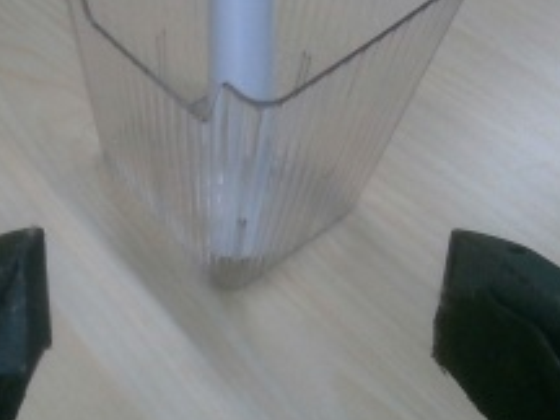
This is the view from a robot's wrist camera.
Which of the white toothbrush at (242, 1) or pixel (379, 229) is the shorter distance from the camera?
white toothbrush at (242, 1)
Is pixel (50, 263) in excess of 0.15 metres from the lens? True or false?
true
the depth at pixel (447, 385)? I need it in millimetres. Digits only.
222
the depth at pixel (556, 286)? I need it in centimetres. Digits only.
8.2
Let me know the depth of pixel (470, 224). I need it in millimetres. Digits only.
271
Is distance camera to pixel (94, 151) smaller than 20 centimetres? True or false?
false
